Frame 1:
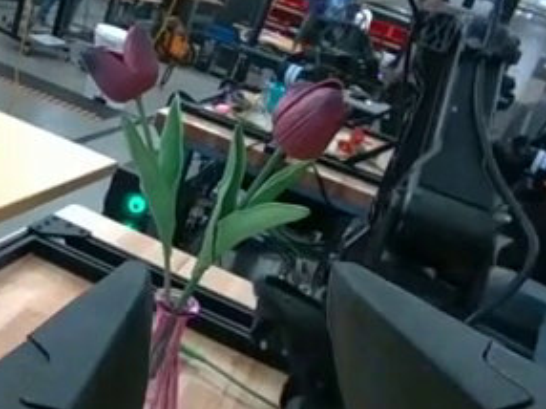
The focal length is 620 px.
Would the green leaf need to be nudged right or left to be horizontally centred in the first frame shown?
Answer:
right
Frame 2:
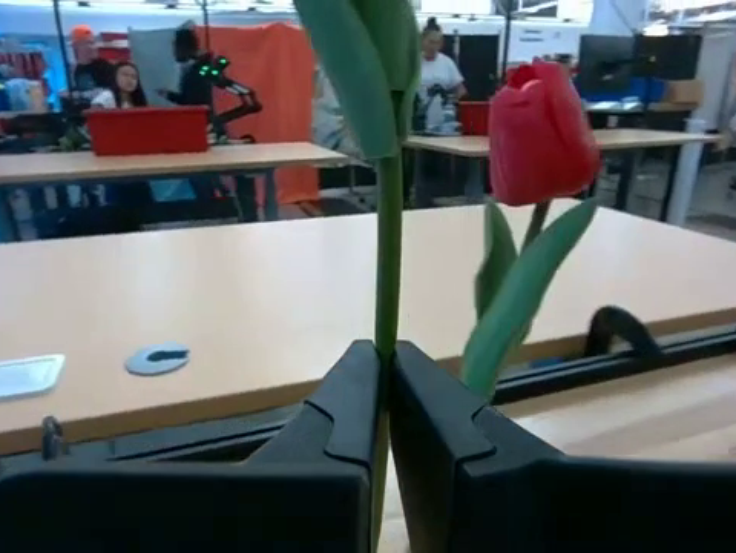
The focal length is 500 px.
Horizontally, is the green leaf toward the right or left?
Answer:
right
